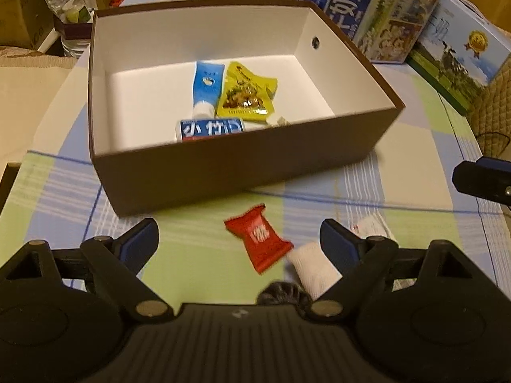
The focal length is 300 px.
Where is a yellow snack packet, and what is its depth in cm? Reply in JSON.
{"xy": [246, 97], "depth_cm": 42.1}
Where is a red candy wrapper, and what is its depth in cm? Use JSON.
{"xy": [263, 245], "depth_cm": 29.8}
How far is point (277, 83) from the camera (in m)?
0.465
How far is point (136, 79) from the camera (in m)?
0.433
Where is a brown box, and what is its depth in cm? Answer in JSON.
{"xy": [339, 105], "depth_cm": 44.3}
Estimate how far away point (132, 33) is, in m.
0.389
